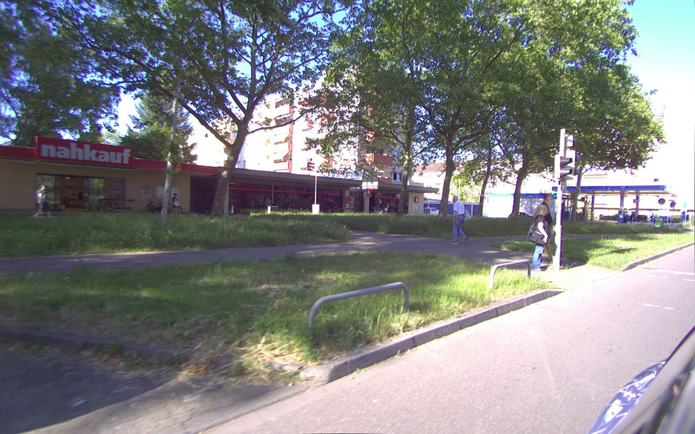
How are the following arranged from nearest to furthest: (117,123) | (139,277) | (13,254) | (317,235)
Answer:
(139,277) → (13,254) → (317,235) → (117,123)

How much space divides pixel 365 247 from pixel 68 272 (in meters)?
6.99

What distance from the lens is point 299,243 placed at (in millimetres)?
10961

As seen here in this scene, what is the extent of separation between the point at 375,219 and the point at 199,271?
1653cm

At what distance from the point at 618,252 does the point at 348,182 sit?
28.1 meters

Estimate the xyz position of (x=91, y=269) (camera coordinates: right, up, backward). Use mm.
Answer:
(-4245, -919, -6058)

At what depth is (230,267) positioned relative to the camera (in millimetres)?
6734

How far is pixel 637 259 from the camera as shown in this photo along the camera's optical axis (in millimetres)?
11170

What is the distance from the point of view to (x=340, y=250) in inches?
379

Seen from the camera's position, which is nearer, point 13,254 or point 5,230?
point 13,254

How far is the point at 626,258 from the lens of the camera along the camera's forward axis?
10.7 metres

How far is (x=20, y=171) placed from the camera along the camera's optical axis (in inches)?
880

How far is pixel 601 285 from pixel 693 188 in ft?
272

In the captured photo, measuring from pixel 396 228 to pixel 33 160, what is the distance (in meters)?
22.0

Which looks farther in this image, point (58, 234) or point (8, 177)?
point (8, 177)

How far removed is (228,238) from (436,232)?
9.68m

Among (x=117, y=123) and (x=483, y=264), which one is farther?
(x=117, y=123)

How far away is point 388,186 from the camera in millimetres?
42774

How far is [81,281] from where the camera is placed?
17.5 feet

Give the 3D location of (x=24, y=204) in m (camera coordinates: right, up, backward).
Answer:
(-19.96, 0.53, -22.52)

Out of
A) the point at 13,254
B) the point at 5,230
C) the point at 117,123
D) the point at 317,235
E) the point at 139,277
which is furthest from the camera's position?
the point at 117,123

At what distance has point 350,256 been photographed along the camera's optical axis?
8.68 m

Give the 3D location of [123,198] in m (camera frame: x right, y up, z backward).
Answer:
(-15.95, 1.05, -26.10)
